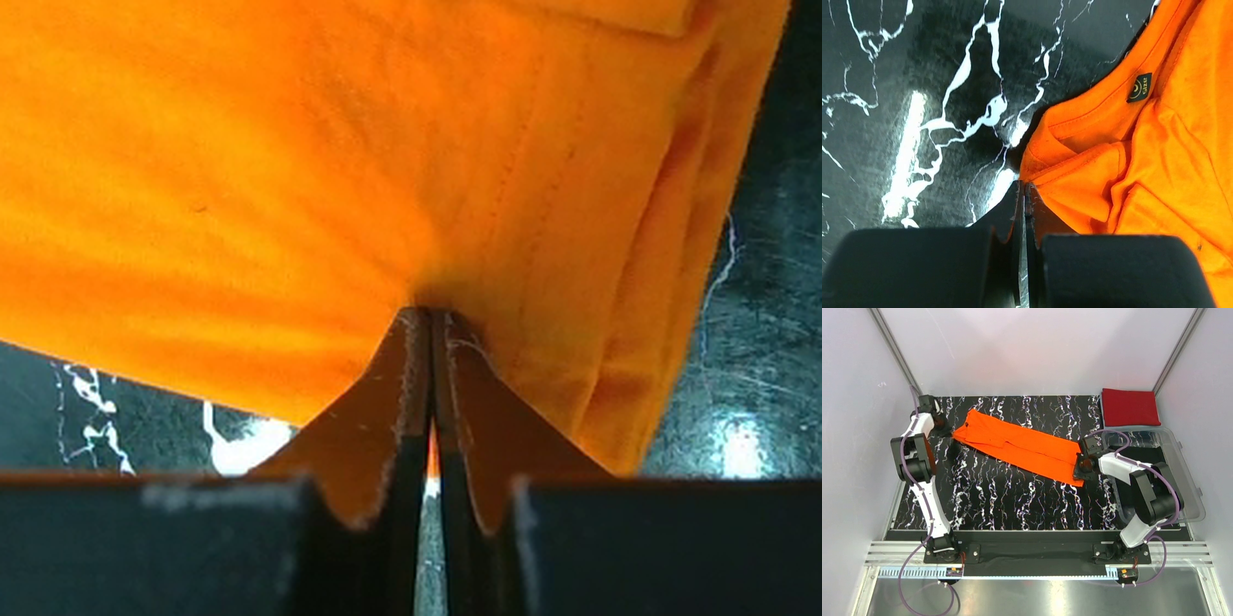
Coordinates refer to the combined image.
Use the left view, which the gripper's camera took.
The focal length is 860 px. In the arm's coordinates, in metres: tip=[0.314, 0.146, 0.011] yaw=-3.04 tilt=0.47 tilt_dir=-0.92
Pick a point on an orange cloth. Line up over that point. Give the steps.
Orange cloth: at (279, 11)
Spot straight below the gripper: (436, 320)
Gap right in the picture: about -0.023 m
Gap up in the picture: about 0.054 m
Picture right, in the arm's axes = (cos(yaw), sin(yaw)) = (cos(-3.04), sin(-3.04)) = (-0.995, -0.101)
Picture up, in the arm's axes = (-sin(yaw), cos(yaw)) = (0.101, -0.995)
Move = gap right * picture right + gap up * picture up = -0.023 * (-0.995, -0.101) + 0.054 * (0.101, -0.995) = (0.028, -0.051) m
Target = tip + move = (0.314, 0.146) + (0.028, -0.051) = (0.342, 0.095) m
Length of the move = sqrt(0.028^2 + (-0.051)^2) = 0.058 m
Lined up to begin with (within 0.02 m)? 0.058 >= 0.02, so no
